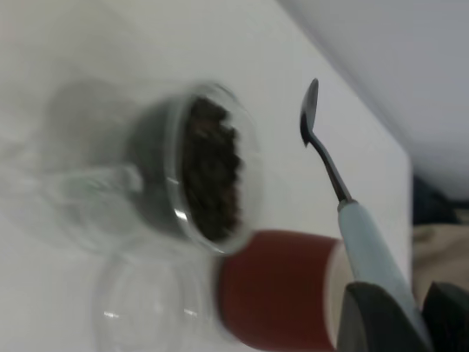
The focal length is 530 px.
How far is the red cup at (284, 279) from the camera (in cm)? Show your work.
Physical span ~ 8.6 cm
Edges: (273, 351), (292, 232)
Span in pixels = sqrt((292 - 273)**2 + (351 - 232)**2) = 121 px
Distance from the camera = focal length * physical span / span in pixels = 530 * 8.6 / 121 = 37.7 cm
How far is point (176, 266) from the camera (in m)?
0.354
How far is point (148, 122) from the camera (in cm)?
25.4
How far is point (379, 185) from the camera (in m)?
0.740
